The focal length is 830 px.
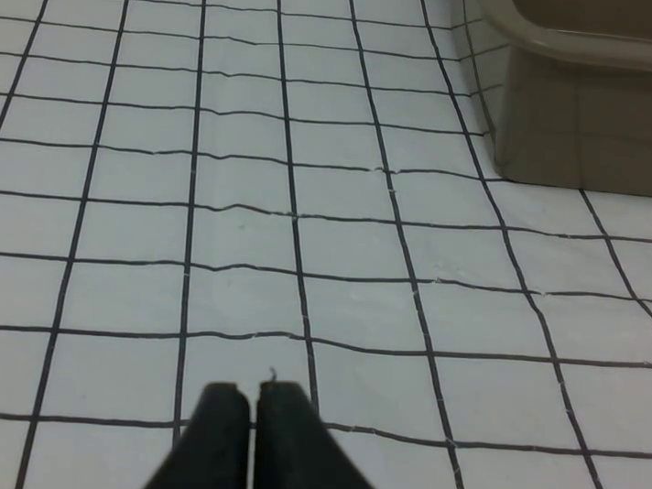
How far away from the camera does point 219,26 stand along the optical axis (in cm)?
48.3

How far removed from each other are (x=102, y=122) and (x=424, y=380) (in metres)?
0.200

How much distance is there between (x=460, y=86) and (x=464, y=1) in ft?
0.172

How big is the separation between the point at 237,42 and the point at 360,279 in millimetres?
194

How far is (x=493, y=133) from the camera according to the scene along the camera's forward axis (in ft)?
1.383

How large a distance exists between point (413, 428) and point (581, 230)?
15.3cm

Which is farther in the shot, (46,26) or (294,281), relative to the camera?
(46,26)

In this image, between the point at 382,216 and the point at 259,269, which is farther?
the point at 382,216

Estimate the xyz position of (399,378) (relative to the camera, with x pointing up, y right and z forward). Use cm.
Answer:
(-5.0, 2.7, 31.0)

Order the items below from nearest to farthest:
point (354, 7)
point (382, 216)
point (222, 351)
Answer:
point (222, 351), point (382, 216), point (354, 7)

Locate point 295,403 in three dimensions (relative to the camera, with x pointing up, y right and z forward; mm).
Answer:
(-20, -4, 106)

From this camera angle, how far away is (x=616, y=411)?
0.319m

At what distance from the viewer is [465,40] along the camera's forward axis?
488mm

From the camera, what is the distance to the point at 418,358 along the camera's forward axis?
31.9 cm

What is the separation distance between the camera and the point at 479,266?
1.201 feet

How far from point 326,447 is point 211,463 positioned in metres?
0.014

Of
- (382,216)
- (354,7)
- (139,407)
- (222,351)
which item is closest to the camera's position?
(139,407)

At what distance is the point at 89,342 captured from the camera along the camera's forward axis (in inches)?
11.64

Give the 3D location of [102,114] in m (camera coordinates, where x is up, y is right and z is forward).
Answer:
(0.065, -0.110, 0.400)

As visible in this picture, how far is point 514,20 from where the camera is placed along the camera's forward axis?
355 mm

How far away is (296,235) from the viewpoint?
1.177ft

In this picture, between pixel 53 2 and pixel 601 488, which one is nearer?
pixel 601 488

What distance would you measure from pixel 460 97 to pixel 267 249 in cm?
17.7
